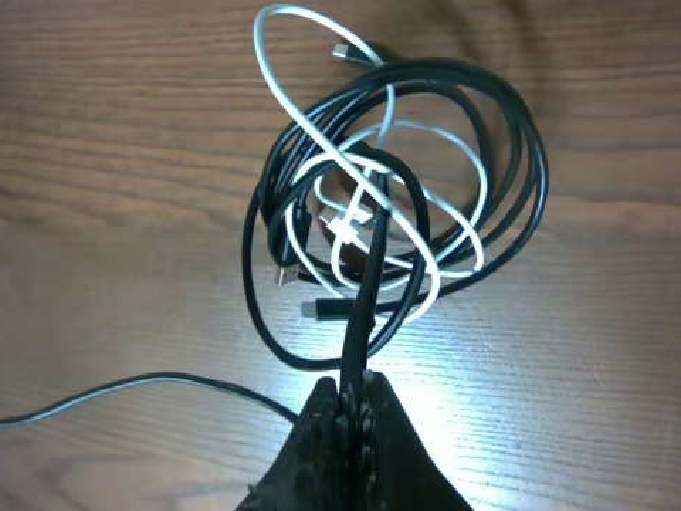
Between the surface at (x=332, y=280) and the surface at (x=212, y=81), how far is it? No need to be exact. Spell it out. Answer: fourteen centimetres
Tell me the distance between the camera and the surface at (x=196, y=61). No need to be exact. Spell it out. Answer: twenty-eight centimetres
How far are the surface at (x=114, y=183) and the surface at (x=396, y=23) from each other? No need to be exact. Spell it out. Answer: twenty-one centimetres
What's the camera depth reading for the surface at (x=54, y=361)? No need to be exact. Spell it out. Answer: thirty-six centimetres
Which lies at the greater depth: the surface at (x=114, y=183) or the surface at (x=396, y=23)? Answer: the surface at (x=114, y=183)
